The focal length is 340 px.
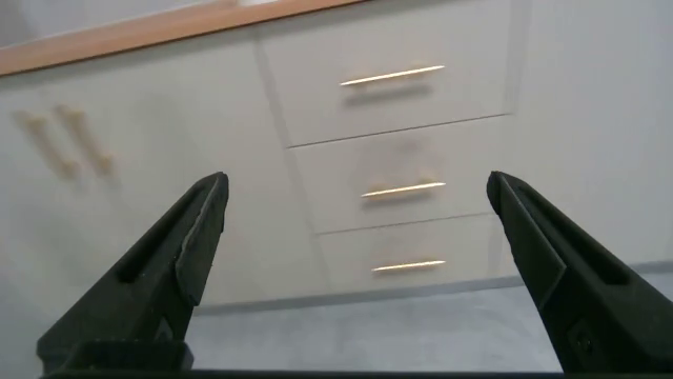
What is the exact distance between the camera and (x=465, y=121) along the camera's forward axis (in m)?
0.635

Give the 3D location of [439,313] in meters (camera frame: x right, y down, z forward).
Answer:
(0.270, 0.320, 0.885)

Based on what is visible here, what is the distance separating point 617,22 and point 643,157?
30.4cm

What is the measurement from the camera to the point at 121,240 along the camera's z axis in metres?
0.826

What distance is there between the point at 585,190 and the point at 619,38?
1.040 ft

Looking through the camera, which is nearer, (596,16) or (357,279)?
(596,16)

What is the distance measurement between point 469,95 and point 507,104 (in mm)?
75

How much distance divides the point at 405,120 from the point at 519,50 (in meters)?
0.214

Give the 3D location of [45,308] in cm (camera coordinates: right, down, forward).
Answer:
(-81.5, 33.9, 96.5)

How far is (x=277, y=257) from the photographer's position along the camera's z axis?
86.0 centimetres

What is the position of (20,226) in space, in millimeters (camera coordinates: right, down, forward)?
(-737, 89, 802)

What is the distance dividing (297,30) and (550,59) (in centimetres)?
42.1

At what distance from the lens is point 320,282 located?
3.015ft

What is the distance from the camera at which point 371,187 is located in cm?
72.6

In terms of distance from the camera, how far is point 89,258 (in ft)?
2.839

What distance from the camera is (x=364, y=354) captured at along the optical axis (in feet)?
2.743

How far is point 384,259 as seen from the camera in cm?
85.8

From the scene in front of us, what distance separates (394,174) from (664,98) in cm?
49.3

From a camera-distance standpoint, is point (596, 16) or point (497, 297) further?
point (497, 297)

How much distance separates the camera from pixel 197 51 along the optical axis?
1.827ft

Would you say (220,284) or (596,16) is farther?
(220,284)
